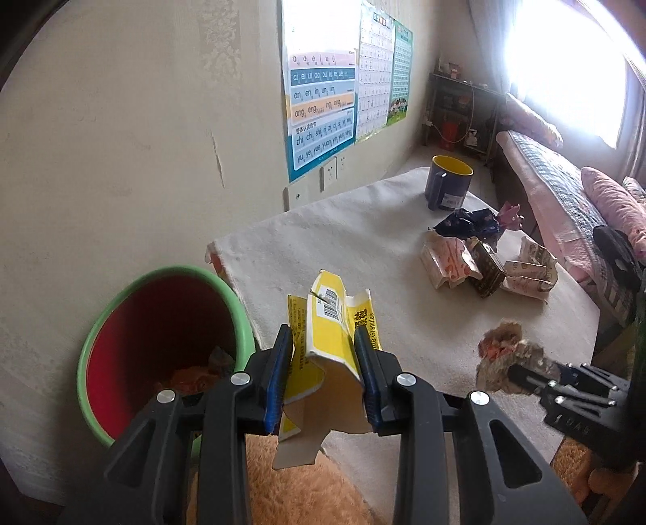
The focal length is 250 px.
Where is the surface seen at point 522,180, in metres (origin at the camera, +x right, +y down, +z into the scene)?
(0.892, -0.408, 0.782)

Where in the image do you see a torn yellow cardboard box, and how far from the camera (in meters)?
(326, 343), 0.091 meters

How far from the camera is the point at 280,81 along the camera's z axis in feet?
1.30

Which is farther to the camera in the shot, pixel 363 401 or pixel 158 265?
pixel 158 265

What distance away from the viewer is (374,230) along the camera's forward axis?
37.6 cm

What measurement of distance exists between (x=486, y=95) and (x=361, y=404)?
2.50m

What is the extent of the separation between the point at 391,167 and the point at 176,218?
1285mm

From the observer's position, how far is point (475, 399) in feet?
0.20

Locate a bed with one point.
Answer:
(573, 202)

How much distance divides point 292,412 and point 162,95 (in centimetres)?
39.0

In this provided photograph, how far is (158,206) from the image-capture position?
30.9 centimetres

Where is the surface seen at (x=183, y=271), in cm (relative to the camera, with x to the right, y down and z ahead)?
(-17.2, 0.0, 27.2)

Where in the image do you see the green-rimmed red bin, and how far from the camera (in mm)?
[162,347], 333 mm

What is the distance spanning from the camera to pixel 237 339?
222 mm

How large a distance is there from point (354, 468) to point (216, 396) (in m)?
0.18

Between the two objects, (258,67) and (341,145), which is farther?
(341,145)

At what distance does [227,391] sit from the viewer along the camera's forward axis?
0.07m

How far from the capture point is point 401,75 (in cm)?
93.8

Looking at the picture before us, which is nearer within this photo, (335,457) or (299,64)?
(335,457)

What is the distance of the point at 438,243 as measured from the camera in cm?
32.0
